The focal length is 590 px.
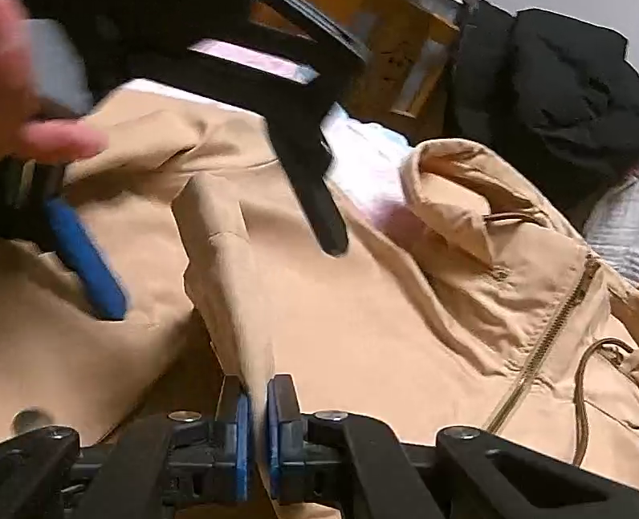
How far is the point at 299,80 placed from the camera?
20.8 centimetres

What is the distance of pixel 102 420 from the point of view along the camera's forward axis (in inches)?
8.56

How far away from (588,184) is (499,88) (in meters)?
0.197

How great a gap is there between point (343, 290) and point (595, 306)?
21.3 centimetres

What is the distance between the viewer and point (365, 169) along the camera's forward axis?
1.953ft

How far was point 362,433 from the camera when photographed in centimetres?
9.7

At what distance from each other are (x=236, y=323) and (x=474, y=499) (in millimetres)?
72

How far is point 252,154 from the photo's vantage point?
43.0 centimetres

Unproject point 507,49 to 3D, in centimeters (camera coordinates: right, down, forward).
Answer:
(31.3, -33.9, 91.0)

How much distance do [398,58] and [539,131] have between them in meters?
0.276

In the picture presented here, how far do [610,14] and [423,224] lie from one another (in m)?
1.978

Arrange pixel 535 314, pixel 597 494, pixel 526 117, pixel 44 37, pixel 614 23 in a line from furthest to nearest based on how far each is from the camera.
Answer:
1. pixel 614 23
2. pixel 526 117
3. pixel 535 314
4. pixel 44 37
5. pixel 597 494

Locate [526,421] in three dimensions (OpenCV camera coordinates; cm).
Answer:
(13.6, 10.5, 36.6)

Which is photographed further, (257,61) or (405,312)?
(405,312)

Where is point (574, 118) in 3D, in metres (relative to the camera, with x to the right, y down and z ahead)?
(0.379, -0.204, 0.816)

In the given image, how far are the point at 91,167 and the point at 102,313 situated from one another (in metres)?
0.088

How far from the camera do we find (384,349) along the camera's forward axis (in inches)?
14.86

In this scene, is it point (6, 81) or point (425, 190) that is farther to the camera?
point (425, 190)

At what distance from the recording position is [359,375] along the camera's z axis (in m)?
0.340

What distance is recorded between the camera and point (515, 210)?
473mm

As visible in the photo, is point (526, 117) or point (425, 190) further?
point (526, 117)

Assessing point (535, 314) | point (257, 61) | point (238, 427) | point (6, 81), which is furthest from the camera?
point (535, 314)

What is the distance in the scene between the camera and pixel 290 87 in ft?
0.682
